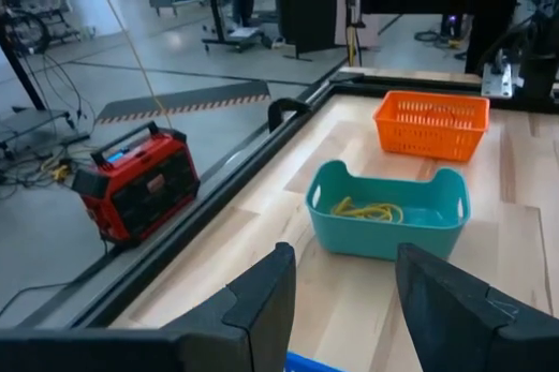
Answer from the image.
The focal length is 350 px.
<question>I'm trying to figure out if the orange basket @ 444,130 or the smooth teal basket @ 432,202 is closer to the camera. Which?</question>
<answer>It's the smooth teal basket.</answer>
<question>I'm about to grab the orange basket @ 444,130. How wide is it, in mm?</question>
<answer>Probably around 145 millimetres.</answer>
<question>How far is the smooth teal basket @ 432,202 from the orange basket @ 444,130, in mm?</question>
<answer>roughly 131 millimetres</answer>
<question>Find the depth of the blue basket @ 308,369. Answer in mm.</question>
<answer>About 214 millimetres from the camera.</answer>
